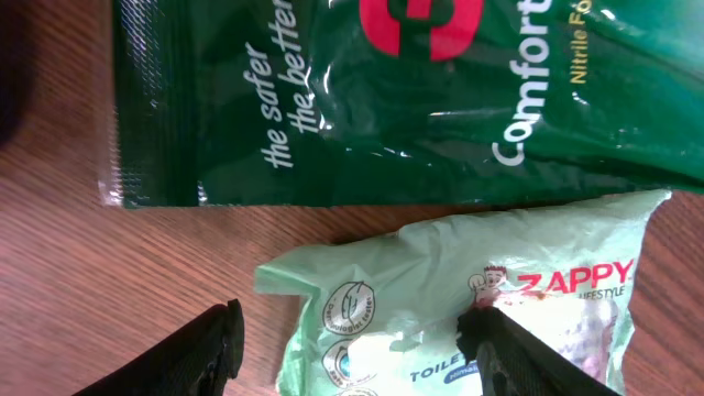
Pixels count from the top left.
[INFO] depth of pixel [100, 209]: 10.9 cm
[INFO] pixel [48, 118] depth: 10.1 cm
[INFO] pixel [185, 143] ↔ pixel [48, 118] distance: 4.5 cm
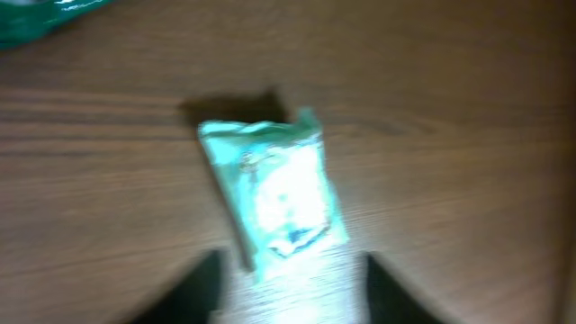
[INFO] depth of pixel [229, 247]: 21.9 cm
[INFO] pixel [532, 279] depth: 42.1 cm
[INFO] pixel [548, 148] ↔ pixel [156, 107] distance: 47.6 cm
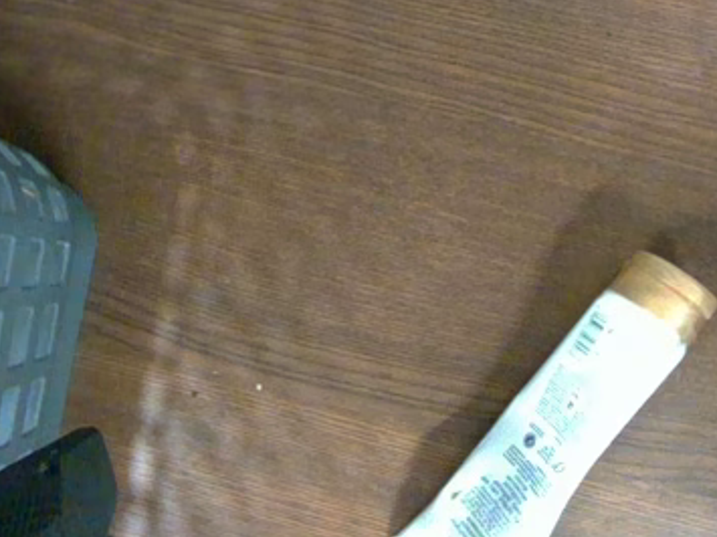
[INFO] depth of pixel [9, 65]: 40.2 cm
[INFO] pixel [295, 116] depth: 37.1 cm
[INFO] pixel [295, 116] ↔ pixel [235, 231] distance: 7.3 cm
